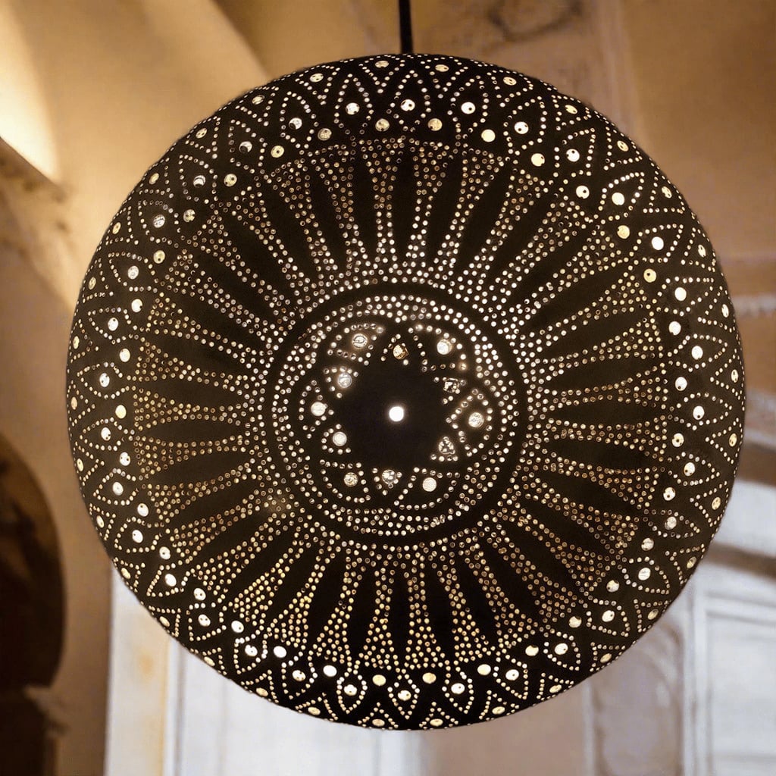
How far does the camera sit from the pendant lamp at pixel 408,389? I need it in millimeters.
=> About 898 millimeters
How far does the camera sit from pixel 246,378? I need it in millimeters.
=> About 913 millimeters
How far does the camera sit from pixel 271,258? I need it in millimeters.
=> About 912 millimeters
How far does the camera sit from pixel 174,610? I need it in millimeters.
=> About 972 millimeters
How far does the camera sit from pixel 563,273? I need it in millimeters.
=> About 910 millimeters
